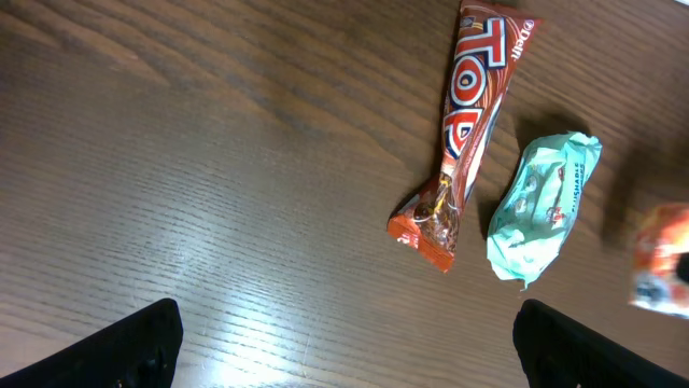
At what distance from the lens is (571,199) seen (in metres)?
0.237

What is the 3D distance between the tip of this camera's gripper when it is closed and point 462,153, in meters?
0.158

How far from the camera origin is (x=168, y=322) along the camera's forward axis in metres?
0.090

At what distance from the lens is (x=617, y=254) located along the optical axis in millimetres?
303

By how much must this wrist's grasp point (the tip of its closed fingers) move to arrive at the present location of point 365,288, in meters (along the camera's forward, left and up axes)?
(0.170, -0.014, -0.037)

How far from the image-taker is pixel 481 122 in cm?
22.3

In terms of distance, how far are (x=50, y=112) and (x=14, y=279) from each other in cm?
11.0

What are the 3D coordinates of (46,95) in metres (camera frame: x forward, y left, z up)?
(0.203, 0.177, 0.059)

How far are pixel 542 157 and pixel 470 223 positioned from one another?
0.225 feet

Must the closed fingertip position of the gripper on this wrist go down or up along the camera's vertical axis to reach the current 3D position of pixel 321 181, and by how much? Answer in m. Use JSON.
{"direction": "up", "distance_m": 0.043}

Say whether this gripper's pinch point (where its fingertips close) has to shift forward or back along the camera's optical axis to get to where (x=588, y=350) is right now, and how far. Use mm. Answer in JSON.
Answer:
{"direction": "back", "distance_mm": 29}

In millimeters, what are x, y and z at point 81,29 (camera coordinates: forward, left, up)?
(200, 154, 95)

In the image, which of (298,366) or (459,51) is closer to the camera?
(459,51)

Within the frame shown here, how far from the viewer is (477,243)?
10.83 inches

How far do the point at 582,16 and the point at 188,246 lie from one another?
12.80 inches

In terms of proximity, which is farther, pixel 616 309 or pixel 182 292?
pixel 616 309

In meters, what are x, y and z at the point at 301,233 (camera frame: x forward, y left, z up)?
(0.248, 0.032, -0.027)

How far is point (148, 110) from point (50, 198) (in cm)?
8.2

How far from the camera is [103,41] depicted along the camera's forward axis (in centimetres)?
20.3

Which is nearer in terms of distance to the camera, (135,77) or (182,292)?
(135,77)

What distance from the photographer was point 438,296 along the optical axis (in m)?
0.279

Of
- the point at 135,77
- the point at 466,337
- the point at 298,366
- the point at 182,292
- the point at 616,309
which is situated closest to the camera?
the point at 135,77

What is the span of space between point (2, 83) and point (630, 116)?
0.431m

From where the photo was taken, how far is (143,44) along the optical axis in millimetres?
207

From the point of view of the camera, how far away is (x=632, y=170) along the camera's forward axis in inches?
11.32

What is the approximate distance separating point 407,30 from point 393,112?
2.13 inches

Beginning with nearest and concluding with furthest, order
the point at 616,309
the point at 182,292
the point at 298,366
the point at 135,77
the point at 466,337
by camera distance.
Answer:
the point at 135,77, the point at 182,292, the point at 298,366, the point at 466,337, the point at 616,309
